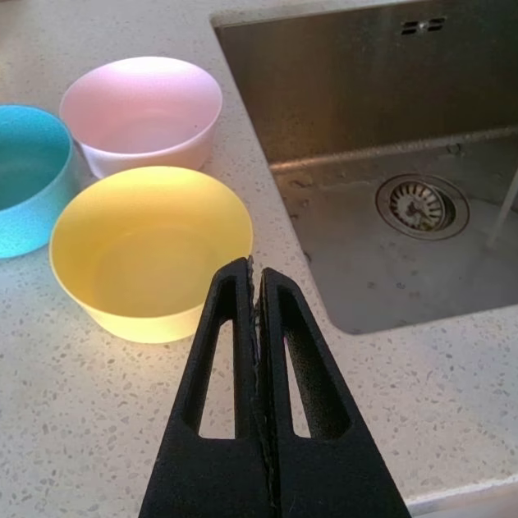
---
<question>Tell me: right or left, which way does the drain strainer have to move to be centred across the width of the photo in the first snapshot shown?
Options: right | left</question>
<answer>left</answer>
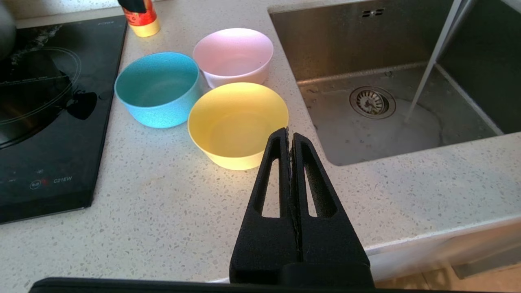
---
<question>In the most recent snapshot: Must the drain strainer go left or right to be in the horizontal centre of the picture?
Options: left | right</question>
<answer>left</answer>
